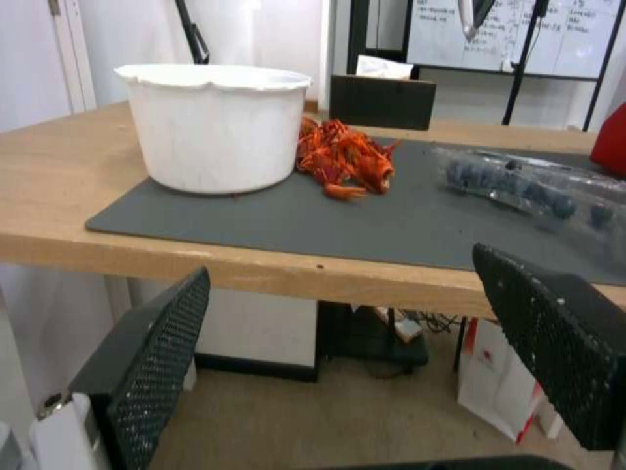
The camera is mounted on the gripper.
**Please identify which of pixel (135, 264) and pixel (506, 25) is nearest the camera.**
Pixel (135, 264).

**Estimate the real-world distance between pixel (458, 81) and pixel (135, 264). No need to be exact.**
~291 cm.

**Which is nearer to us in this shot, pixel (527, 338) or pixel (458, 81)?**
Pixel (527, 338).

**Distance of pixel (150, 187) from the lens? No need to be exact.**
~36 cm.

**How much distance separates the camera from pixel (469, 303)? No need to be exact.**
~25 cm.

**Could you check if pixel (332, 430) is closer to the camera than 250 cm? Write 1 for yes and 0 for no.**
1

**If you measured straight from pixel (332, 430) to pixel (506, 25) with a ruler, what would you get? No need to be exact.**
~236 cm.

